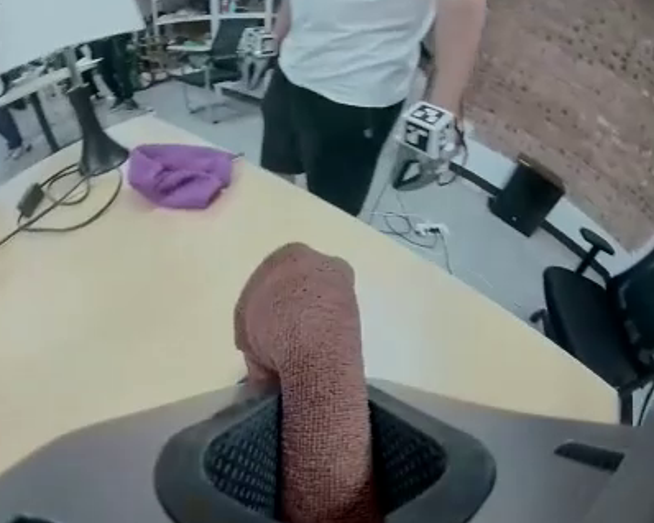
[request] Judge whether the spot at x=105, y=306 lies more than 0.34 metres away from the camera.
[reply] No.
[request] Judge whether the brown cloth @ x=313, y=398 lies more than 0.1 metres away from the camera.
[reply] No.
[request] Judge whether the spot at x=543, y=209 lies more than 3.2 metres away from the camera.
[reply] No.
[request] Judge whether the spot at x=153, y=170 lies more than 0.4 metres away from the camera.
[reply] No.
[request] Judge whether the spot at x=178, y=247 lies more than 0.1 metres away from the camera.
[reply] Yes.
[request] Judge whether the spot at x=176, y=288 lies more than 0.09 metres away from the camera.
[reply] Yes.
